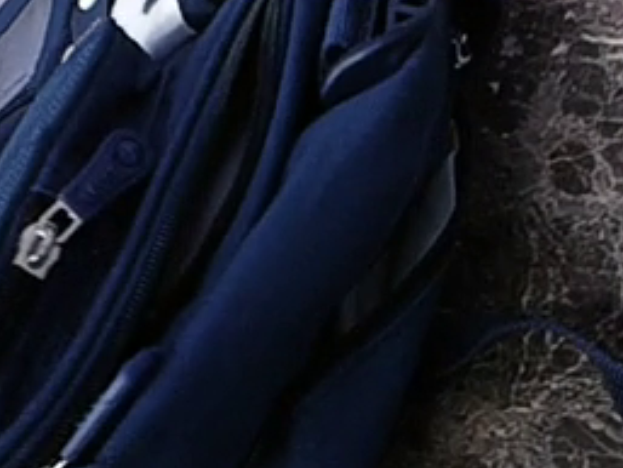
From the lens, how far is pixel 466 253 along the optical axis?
246 millimetres

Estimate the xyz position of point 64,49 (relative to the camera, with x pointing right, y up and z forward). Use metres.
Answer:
(-0.111, 0.082, 0.355)

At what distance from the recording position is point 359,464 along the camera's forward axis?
197mm

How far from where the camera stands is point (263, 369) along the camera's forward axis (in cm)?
18.2

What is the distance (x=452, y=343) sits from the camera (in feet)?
0.774

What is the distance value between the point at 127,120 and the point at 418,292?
83 millimetres

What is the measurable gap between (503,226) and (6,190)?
0.458 feet

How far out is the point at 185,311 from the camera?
180mm

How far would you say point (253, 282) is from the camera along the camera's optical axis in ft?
0.591

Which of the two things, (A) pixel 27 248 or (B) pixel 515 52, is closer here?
(A) pixel 27 248

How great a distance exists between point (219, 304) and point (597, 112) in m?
0.129

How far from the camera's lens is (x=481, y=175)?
254 mm

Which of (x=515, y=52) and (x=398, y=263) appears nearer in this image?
(x=398, y=263)

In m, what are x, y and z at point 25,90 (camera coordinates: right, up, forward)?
(-0.137, 0.069, 0.380)

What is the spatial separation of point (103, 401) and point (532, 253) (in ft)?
0.415

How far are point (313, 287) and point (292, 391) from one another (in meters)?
0.027

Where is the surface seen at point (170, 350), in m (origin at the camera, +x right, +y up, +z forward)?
(-0.030, -0.024, 0.174)

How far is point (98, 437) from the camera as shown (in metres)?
0.165

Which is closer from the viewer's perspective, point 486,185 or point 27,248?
point 27,248

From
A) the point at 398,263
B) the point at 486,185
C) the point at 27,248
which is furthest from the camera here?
the point at 486,185

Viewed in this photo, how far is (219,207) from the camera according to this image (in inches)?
7.51

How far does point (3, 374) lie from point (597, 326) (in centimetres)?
14.7

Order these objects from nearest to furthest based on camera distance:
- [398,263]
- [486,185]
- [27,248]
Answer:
1. [27,248]
2. [398,263]
3. [486,185]
